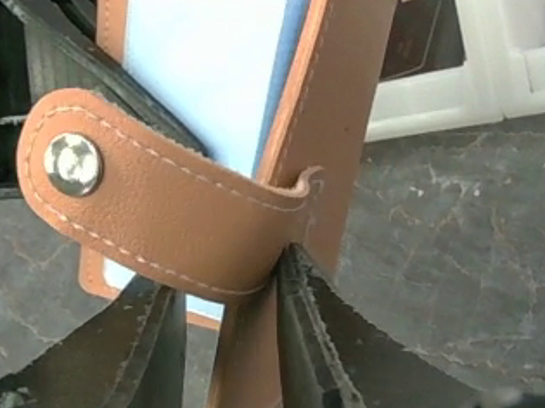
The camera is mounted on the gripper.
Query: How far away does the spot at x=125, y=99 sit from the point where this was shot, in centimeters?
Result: About 20.1 cm from the camera.
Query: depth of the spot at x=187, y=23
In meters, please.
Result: It's 0.206 m away.
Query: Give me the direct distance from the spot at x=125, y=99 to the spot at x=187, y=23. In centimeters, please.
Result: Roughly 2.8 cm.
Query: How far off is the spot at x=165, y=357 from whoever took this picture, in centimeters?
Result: 9.5 cm.
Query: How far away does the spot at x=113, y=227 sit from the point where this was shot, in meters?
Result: Close to 0.119 m.
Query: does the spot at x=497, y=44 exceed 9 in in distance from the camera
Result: yes
